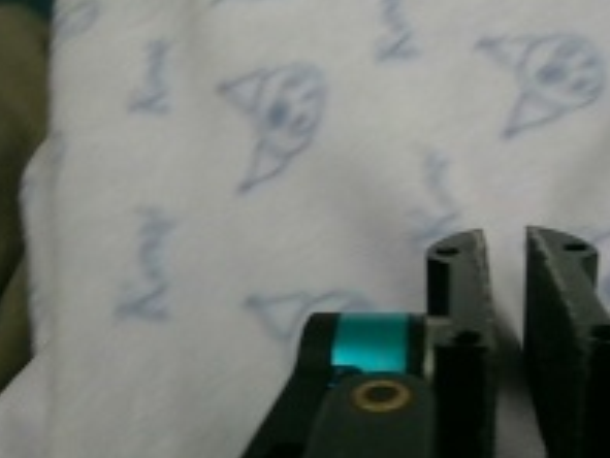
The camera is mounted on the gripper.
- What's the camera's distance to the point at <472, 7>? Answer in a sentence.
- It's roughly 15.5 cm from the lens.
- What's the camera's distance to the point at <459, 174>? Answer in a sentence.
- It's roughly 13.2 cm from the lens.
- What's the camera's distance to the point at <487, 75>? Answer in a sentence.
- It's roughly 14.3 cm from the lens.
- What's the camera's distance to the point at <397, 41>? Answer in a sentence.
- It's roughly 15.6 cm from the lens.
- What's the camera's distance to the point at <196, 338>? Answer in a sentence.
- It's roughly 13.5 cm from the lens.
- What's the camera's distance to the point at <555, 323>? Answer in a sentence.
- It's roughly 8.2 cm from the lens.
- Checking: how far is the point at <555, 323> from the point at <459, 174>? Tell me briefly.
- 5.5 cm or so.
